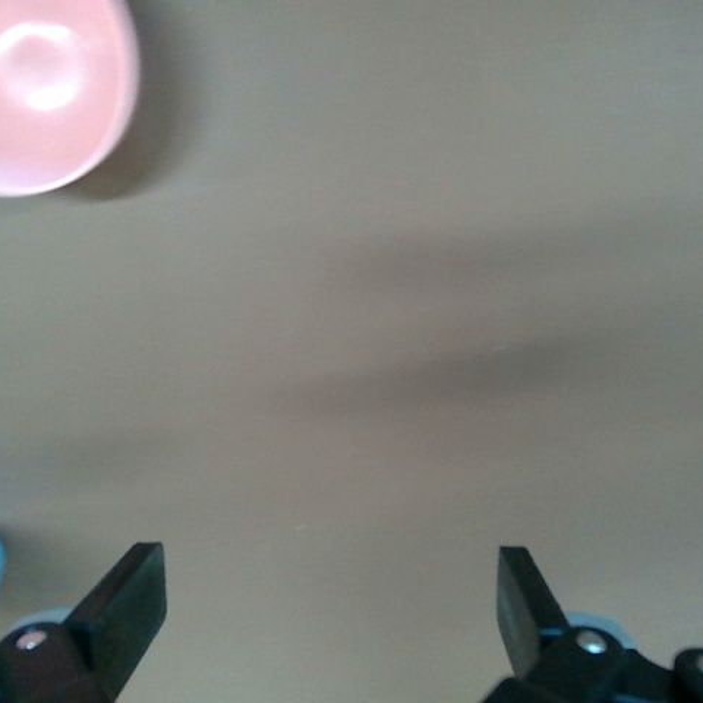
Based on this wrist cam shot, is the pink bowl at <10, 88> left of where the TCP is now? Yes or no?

Yes

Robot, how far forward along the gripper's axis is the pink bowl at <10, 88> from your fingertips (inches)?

7.3 inches

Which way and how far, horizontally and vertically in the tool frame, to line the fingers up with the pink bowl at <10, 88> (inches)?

7.7 inches left / 7.6 inches up

